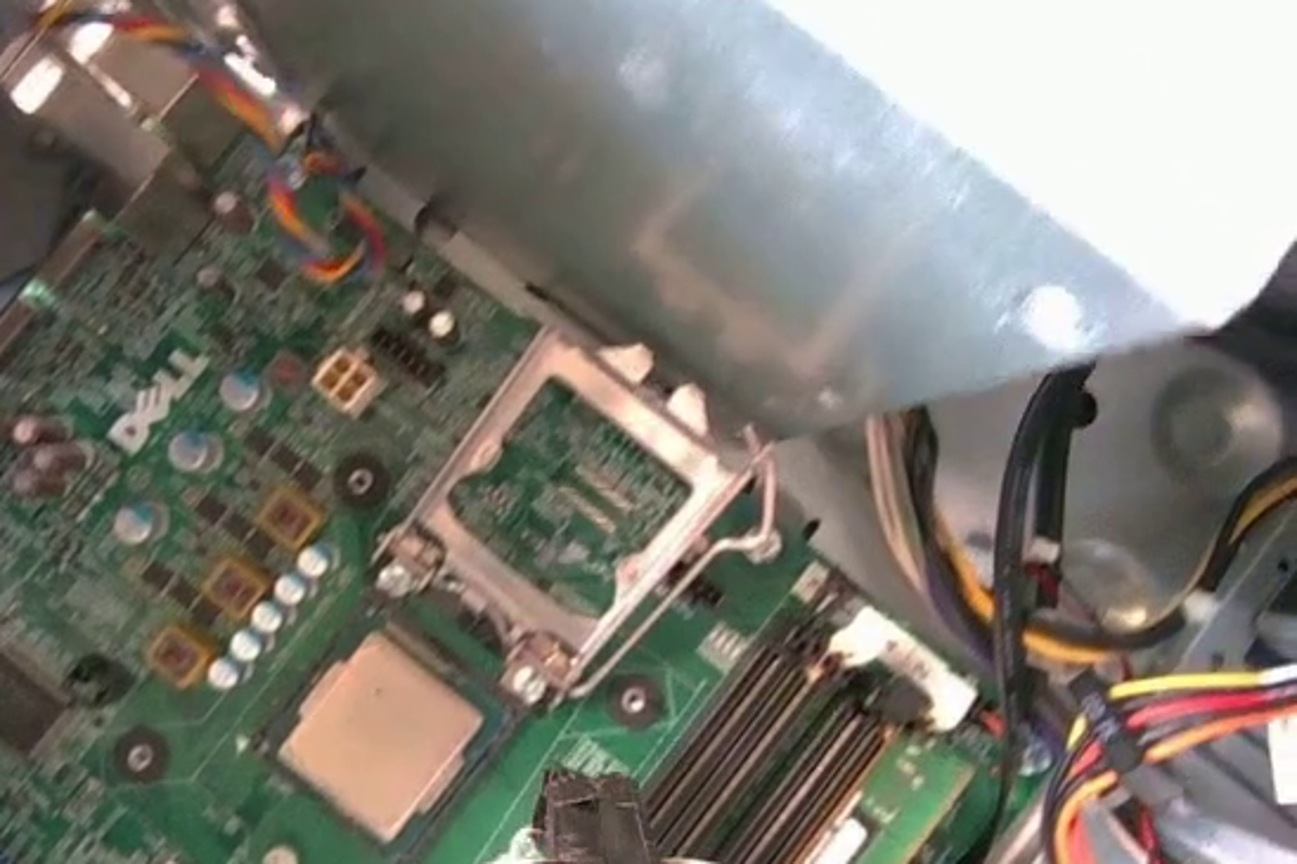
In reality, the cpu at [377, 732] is 3.5 centimetres wide.
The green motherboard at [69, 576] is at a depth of 20.2 centimetres.
